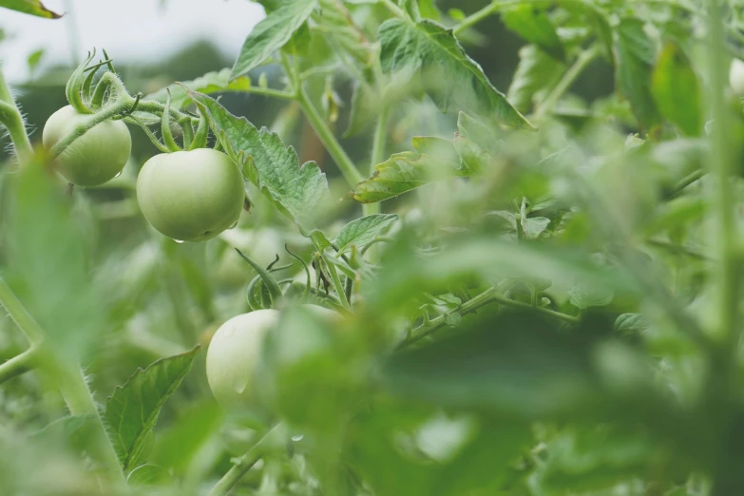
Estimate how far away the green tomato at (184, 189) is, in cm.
128.5
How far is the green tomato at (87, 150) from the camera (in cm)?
130.4
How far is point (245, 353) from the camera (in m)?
1.260
